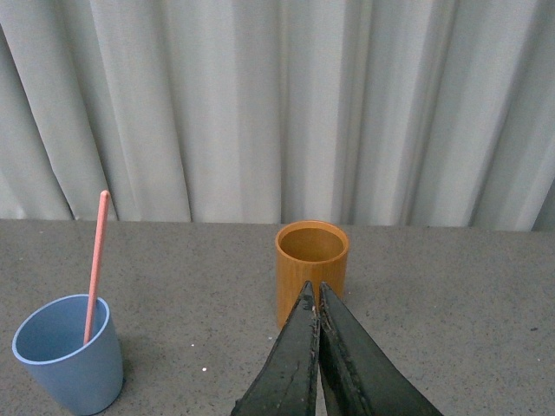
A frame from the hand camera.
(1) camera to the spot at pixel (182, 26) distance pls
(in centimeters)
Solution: Approx. 50.9 centimeters.
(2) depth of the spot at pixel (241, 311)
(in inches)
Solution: Approx. 18.2 inches.
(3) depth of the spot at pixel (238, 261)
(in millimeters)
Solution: Approx. 557 millimeters.
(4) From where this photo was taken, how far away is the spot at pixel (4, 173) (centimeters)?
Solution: Approx. 62.0 centimeters.
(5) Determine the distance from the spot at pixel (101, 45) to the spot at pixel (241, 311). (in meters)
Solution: Approx. 0.418 meters.
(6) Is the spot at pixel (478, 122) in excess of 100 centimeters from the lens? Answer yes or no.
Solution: No.
